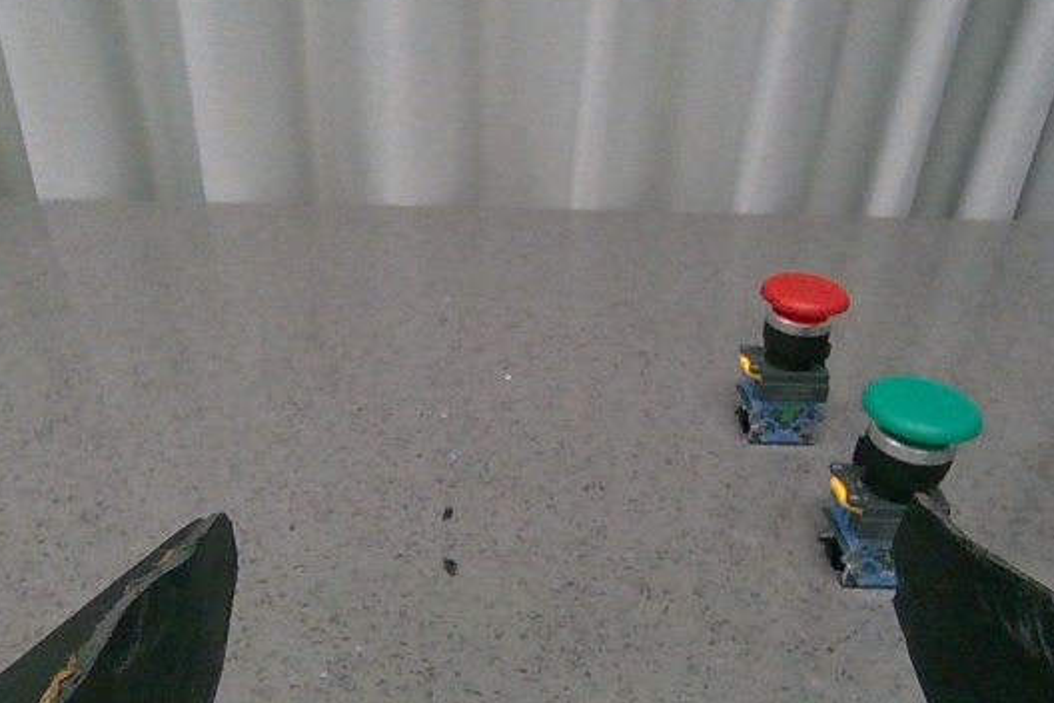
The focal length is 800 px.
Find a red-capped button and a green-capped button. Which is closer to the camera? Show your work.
Red-capped button: at (805, 298), depth ~ 35.2 cm
Green-capped button: at (921, 412), depth ~ 27.2 cm
Comparison: 27.2 < 35.2
Closer to the camera: green-capped button
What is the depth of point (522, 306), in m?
0.52
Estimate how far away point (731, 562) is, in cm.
31.2
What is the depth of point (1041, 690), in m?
0.08
